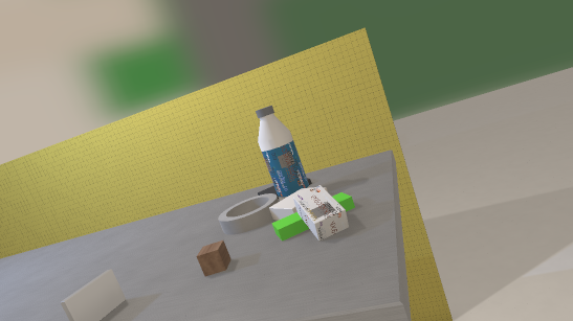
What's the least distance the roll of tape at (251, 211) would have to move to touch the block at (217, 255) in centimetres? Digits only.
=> 8.8
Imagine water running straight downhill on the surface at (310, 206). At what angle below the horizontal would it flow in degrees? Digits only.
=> 18
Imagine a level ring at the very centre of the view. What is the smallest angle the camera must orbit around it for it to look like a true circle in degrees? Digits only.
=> 80
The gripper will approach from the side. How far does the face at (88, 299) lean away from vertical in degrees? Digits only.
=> 0
